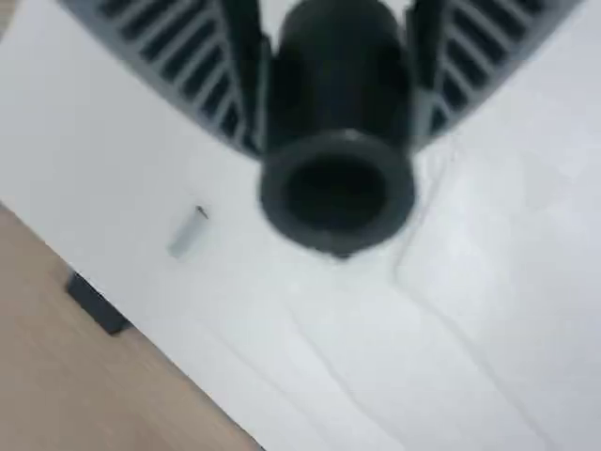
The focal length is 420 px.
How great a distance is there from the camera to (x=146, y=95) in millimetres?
338

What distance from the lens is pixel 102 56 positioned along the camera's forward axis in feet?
1.103

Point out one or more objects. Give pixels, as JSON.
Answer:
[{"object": "black sleeve", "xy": [337, 193]}]
